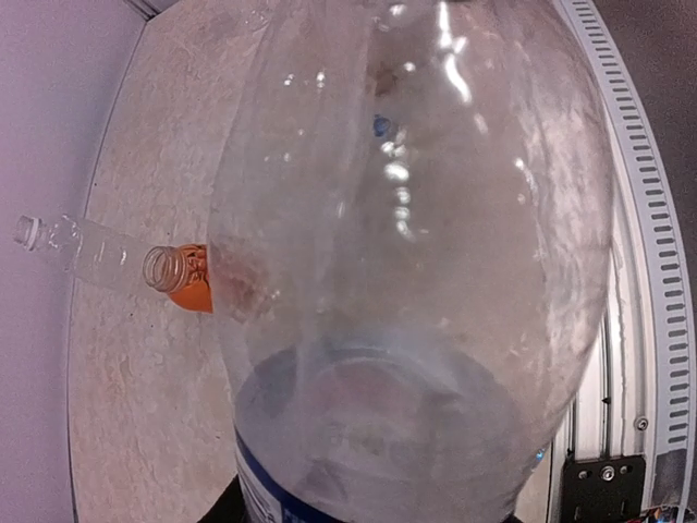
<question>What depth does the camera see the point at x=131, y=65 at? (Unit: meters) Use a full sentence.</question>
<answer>Along the camera's viewing axis, the point at x=131, y=65 is 0.67 m out.</answer>
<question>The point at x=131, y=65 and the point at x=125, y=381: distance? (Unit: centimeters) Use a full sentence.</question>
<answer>The straight-line distance between the point at x=131, y=65 and the point at x=125, y=381 is 66 cm.</answer>
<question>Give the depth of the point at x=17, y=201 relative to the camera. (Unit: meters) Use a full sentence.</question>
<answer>In this image, the depth of the point at x=17, y=201 is roughly 0.49 m.</answer>
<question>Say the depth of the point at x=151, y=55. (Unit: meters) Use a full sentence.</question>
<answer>The point at x=151, y=55 is at a depth of 0.64 m.</answer>
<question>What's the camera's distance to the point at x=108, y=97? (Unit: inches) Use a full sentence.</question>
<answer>The point at x=108, y=97 sits 26 in from the camera.</answer>
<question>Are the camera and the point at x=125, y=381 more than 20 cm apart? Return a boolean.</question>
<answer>True</answer>
